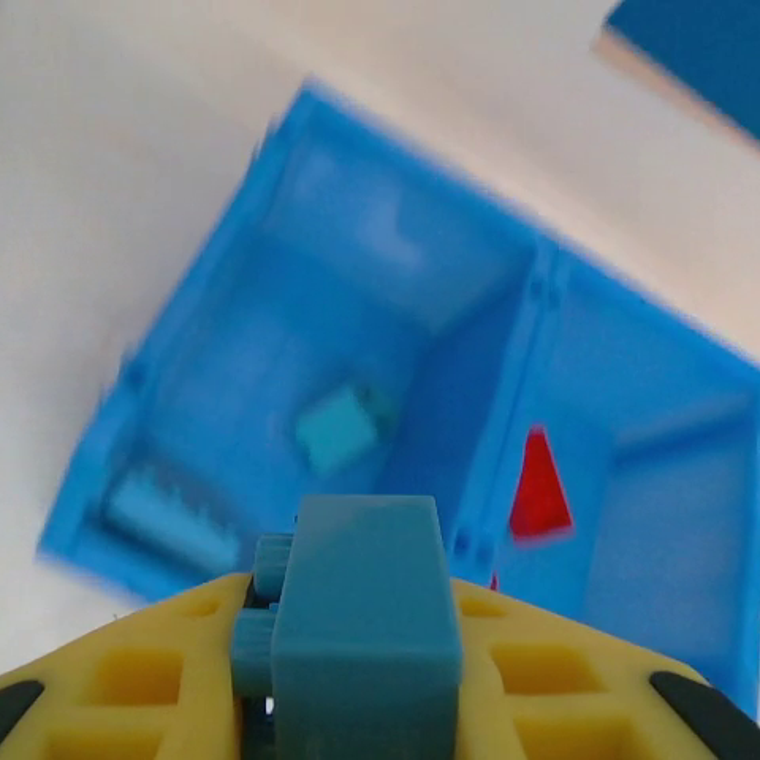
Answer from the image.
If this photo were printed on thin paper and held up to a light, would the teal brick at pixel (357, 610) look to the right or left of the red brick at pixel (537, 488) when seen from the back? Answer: right
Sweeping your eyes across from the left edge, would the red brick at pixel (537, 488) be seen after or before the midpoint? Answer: after
